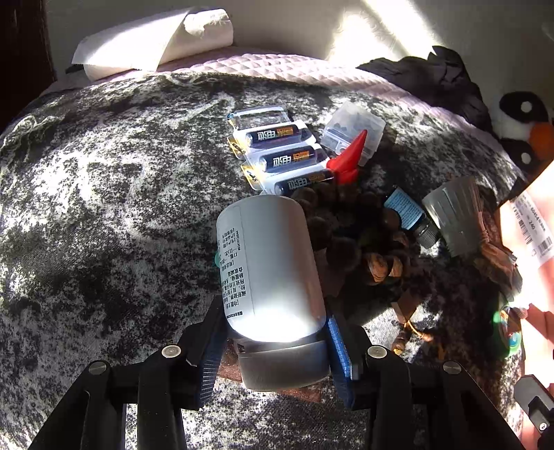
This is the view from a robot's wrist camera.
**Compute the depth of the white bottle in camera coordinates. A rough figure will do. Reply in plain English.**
It's about 96 mm away.

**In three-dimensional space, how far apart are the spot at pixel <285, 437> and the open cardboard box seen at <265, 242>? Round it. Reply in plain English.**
There isn't an open cardboard box in this view.

